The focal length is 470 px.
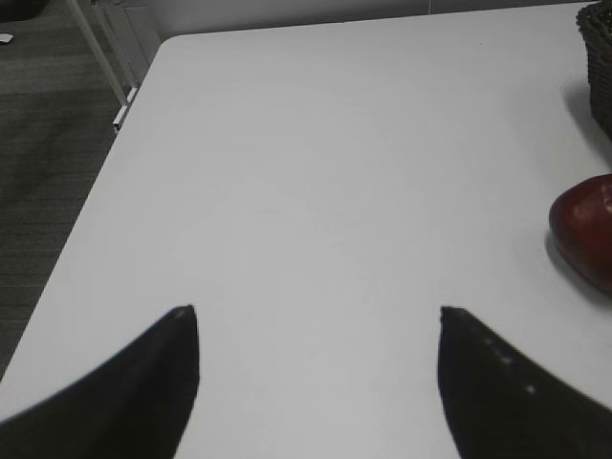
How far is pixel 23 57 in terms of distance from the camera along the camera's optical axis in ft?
6.592

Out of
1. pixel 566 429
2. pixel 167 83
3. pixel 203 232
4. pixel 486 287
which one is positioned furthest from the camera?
pixel 167 83

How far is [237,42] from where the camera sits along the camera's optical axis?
0.599m

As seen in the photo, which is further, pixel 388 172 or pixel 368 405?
pixel 388 172

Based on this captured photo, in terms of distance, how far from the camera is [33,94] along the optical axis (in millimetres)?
1845

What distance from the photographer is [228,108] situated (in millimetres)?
516

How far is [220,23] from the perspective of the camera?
0.622 metres

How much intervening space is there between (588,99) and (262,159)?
33.2 cm

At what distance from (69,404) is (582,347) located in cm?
34.2

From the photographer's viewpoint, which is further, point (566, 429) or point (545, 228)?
point (545, 228)

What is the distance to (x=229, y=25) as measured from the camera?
0.624 meters

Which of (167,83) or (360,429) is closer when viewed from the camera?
(360,429)

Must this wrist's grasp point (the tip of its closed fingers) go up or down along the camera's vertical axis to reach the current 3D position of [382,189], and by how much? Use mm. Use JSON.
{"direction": "up", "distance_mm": 57}

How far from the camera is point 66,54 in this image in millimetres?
1986

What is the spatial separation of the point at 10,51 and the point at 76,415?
244.9 cm

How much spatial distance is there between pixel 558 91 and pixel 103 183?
467mm

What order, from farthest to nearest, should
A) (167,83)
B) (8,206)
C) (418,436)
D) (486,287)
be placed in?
(8,206) > (167,83) > (486,287) > (418,436)

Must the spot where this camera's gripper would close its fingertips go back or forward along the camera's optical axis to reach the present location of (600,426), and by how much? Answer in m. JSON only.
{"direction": "back", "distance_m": 0.050}

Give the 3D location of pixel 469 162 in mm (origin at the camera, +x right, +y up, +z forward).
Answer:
(151, 48, 437)

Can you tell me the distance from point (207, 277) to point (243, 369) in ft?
0.273

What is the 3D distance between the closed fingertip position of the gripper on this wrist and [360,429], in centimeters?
21.3

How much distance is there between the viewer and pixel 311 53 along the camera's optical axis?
0.569 m

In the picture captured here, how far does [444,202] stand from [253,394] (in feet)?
0.731

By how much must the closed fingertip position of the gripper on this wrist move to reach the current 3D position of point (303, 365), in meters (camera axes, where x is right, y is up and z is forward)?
(-0.004, -0.071, 0.210)

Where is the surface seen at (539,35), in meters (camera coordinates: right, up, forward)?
(0.271, 0.206, 0.550)

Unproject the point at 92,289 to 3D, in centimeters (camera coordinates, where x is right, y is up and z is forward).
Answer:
(-17.3, -6.1, 38.3)

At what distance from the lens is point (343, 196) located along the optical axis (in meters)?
0.423
